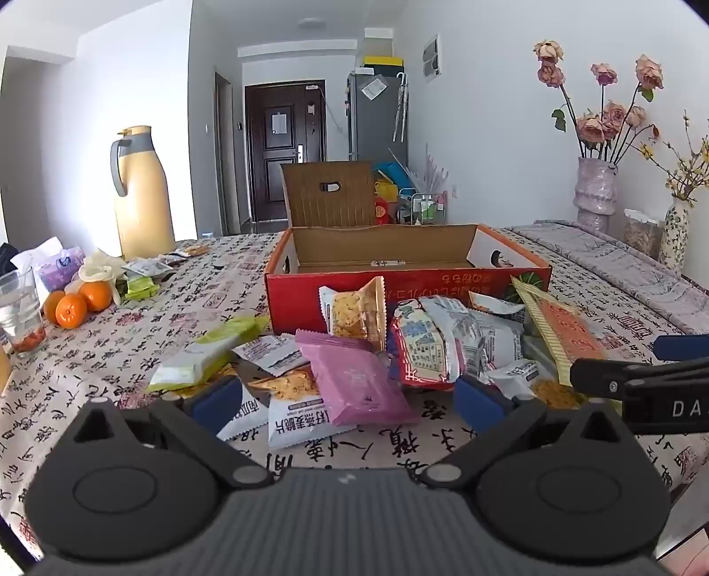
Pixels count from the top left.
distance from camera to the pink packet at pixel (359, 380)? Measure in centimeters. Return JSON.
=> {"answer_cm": 22.2}
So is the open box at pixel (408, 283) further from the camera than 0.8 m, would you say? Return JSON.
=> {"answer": false}
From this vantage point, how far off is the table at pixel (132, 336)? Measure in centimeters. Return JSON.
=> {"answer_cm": 34.0}
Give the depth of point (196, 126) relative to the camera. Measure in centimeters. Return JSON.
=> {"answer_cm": 246.2}
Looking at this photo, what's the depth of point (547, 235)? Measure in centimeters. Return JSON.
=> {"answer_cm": 72.8}
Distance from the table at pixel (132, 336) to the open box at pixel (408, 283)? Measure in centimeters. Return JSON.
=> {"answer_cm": 32.8}
